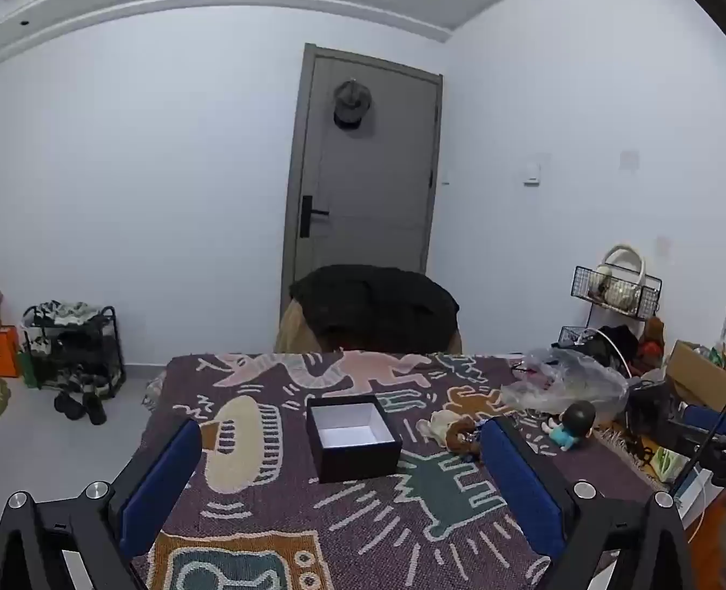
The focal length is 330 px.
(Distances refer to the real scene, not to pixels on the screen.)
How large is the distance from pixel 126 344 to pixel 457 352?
185.6 centimetres

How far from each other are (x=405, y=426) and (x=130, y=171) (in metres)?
1.865

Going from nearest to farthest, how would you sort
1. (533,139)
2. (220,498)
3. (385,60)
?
(220,498) < (533,139) < (385,60)

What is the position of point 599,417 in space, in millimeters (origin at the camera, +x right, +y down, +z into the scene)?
(453, 218, 481)

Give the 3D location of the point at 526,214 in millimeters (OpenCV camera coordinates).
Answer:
(695, -350, 1267)

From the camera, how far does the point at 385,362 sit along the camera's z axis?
28.39 inches

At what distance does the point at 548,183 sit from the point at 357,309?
0.939 m

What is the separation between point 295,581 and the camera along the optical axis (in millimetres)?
222

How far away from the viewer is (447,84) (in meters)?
1.795

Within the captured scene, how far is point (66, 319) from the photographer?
1283 millimetres

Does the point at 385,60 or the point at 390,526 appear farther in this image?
the point at 385,60

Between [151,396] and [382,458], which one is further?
[151,396]

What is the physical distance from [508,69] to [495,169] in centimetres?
55.2

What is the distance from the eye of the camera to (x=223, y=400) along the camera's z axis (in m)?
0.510

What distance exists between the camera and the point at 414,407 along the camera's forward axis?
574mm

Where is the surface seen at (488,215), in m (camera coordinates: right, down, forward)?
(0.613, -0.394, 1.521)

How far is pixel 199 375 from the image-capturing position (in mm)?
570

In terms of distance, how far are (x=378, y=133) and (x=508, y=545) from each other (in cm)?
198.0

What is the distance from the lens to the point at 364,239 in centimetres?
196.5

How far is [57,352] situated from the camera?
1287 millimetres

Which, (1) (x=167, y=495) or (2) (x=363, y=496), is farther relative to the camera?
(2) (x=363, y=496)

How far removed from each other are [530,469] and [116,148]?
82.53 inches

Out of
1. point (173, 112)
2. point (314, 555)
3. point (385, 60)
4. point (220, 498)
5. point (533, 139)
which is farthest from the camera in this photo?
point (385, 60)
